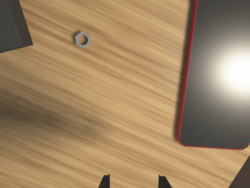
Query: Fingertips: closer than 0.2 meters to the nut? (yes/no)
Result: yes
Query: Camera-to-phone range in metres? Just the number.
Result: 0.214
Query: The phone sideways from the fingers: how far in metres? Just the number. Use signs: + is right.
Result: +0.078
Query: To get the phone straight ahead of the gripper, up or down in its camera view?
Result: up
